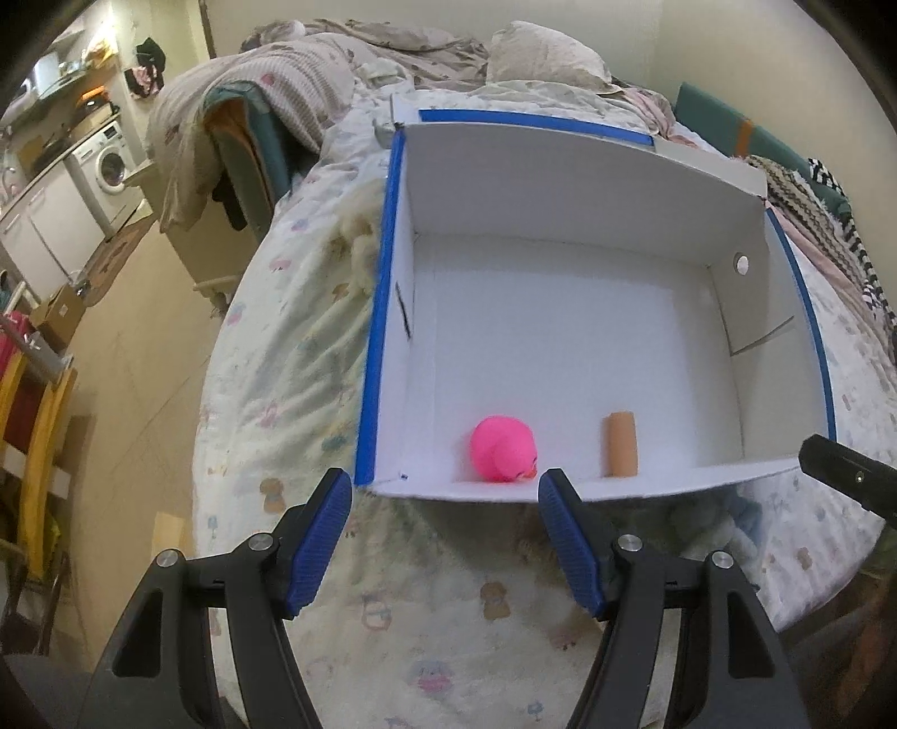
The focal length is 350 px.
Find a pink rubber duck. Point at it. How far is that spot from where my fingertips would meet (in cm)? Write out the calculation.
Where the fingertips would meet: at (444, 471), depth ≈ 13.1 cm
Pink rubber duck: at (503, 444), depth ≈ 21.8 cm
Ahead = object depth - fingertip depth = 21.8 - 13.1 = 8.7 cm
Right of the fingertips ≈ 3.8 cm
Down from the fingertips ≈ 0.5 cm
Total distance = √(ahead² + right² + down²) = √(8.7² + 3.8² + 0.5²) = 9.5 cm
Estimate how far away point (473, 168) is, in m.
0.22
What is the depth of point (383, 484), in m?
0.15
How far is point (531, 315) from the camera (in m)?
0.28
